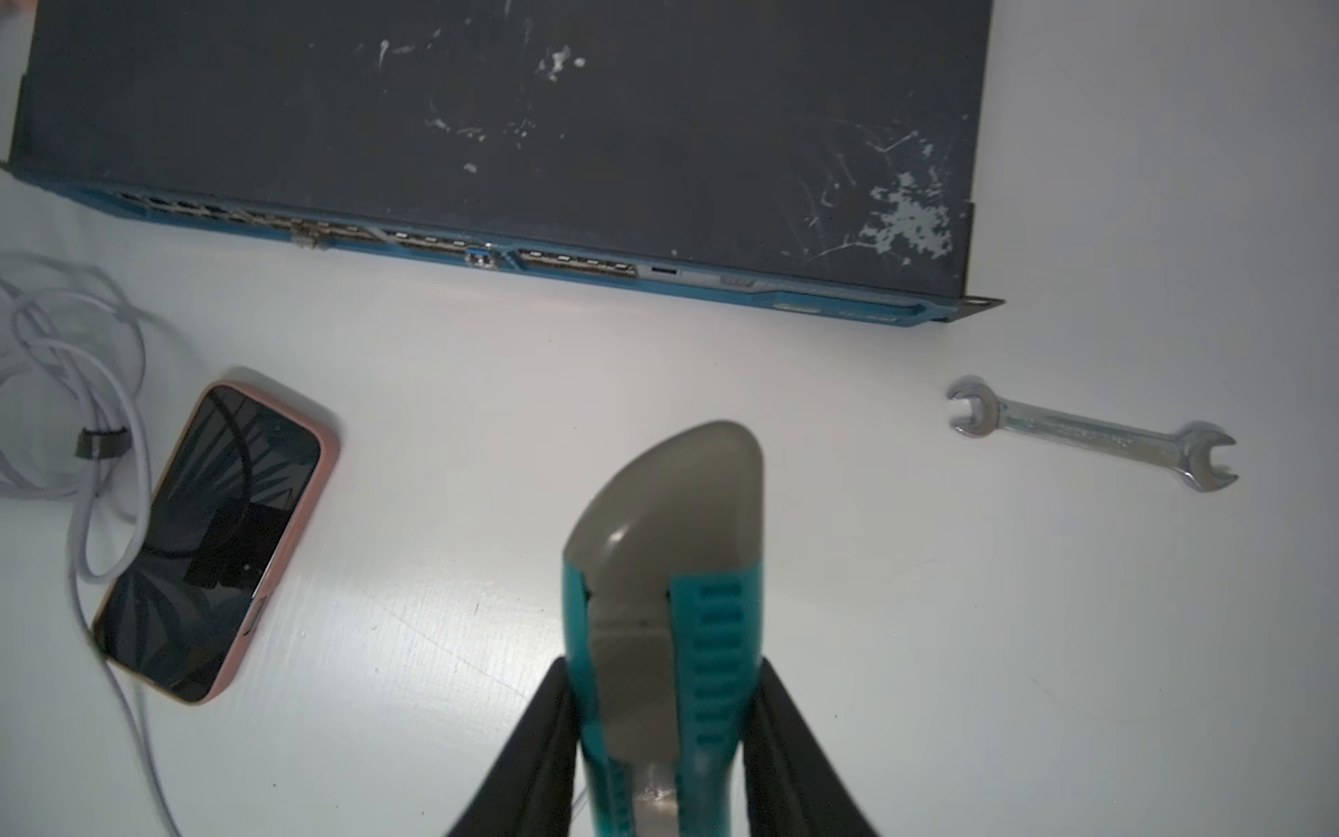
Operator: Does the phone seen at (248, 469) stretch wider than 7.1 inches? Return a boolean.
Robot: False
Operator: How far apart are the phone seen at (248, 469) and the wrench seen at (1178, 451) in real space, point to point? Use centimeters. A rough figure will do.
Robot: 49 centimeters
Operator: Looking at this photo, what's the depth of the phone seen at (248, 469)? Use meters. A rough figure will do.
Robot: 0.24 meters
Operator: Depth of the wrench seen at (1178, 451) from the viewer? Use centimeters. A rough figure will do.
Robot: 25 centimeters
